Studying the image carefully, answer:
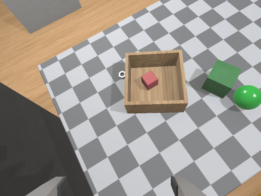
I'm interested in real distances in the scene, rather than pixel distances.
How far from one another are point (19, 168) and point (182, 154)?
0.373 meters

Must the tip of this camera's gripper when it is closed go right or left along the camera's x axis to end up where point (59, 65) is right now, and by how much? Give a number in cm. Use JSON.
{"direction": "left", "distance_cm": 20.5}

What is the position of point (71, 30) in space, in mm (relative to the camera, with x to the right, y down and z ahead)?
(-570, -649, 1751)

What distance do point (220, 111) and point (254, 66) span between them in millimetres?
160

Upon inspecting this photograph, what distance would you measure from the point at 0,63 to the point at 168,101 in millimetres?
1865

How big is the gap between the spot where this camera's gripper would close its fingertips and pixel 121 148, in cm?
29.3

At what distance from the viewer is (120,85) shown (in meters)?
0.496

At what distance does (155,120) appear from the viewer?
447mm

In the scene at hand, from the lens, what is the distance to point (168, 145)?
1.382ft

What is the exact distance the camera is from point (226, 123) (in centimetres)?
42.6

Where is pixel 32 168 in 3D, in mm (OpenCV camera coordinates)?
(-248, 177, 458)

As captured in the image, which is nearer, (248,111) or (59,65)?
(248,111)

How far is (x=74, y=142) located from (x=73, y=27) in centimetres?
159.0

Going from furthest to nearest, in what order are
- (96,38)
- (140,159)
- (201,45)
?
(96,38)
(201,45)
(140,159)

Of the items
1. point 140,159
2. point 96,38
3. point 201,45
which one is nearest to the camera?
point 140,159

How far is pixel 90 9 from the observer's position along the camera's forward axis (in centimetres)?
183.4

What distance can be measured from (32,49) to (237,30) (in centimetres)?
174.3

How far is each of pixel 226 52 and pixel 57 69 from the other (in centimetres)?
48.5

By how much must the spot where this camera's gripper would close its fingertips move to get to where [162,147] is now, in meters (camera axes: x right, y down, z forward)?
(0.083, 0.049, 0.278)

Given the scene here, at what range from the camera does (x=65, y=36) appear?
5.672ft

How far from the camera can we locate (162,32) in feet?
1.805

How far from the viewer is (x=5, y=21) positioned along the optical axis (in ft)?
6.253

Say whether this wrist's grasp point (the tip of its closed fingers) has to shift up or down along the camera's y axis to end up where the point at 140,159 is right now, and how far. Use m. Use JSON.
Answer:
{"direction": "down", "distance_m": 0.075}

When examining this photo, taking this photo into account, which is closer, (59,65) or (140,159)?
(140,159)

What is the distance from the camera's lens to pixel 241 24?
0.528m

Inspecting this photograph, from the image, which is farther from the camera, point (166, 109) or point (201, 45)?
point (201, 45)

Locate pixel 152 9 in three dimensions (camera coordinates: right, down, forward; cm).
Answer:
(7.2, -28.6, 58.9)
